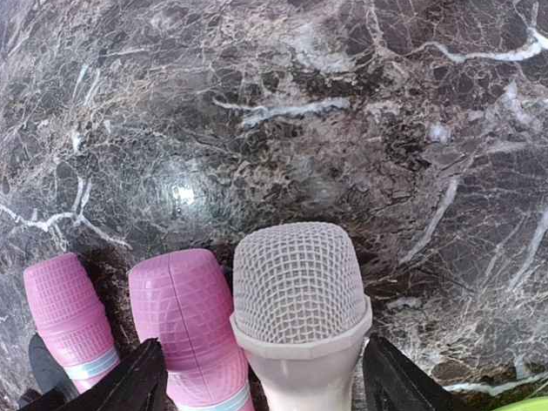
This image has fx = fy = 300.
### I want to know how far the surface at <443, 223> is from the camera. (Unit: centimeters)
Estimated at 10.9 cm.

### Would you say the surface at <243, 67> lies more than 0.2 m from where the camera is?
no

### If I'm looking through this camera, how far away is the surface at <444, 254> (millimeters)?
Depth: 110 mm.

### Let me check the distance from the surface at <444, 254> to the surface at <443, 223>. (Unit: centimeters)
About 1.3 cm apart.

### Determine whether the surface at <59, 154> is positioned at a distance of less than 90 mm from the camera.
no

